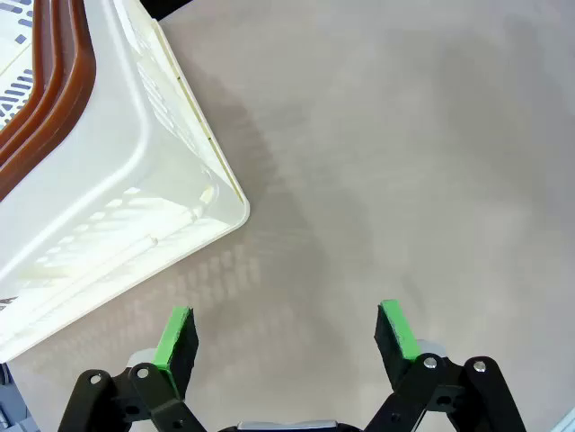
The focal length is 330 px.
what depth is the surface at <243, 100> at
A. 273 millimetres B. 169 millimetres
A
What distance is the surface at <7, 270> from the camera at?
A. 99 millimetres B. 57 millimetres
A
What's the z-distance of the surface at <120, 86> from the camera?
A. 126 millimetres B. 83 millimetres
B
How much distance separates the camera from the surface at <490, 154>?
A. 242 millimetres B. 467 millimetres
A
